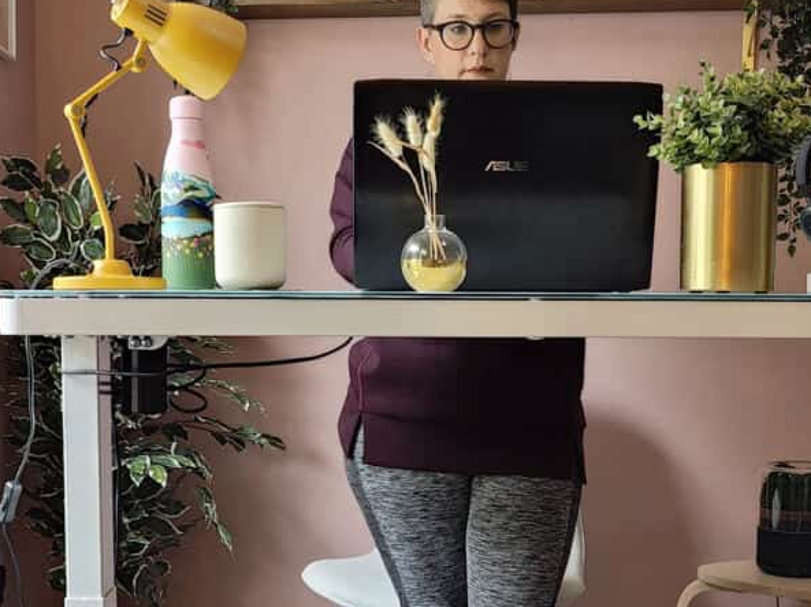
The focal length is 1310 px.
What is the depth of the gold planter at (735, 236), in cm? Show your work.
Opposite edges: (729, 162), (729, 293)
Real size ≈ 16.2 cm
Size in the image = 293 − 162 = 131 px
Distance from the camera = focal length × real size / size in the image = 1310 × 16.2 / 131 = 162.0 cm
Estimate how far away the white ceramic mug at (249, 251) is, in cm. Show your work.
Opposite edges: (249, 201), (249, 290)
Real size ≈ 10.9 cm
Size in the image = 290 − 201 = 89 px
Distance from the camera = focal length × real size / size in the image = 1310 × 10.9 / 89 = 160.4 cm
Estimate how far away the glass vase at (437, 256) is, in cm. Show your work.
Opposite edges: (433, 220), (433, 294)
Real size ≈ 8.9 cm
Size in the image = 294 − 220 = 74 px
Distance from the camera = focal length × real size / size in the image = 1310 × 8.9 / 74 = 157.6 cm
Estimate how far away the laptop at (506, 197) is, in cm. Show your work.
Opposite edges: (351, 187), (658, 187)
Real size ≈ 37.9 cm
Size in the image = 658 − 351 = 307 px
Distance from the camera = focal length × real size / size in the image = 1310 × 37.9 / 307 = 161.7 cm
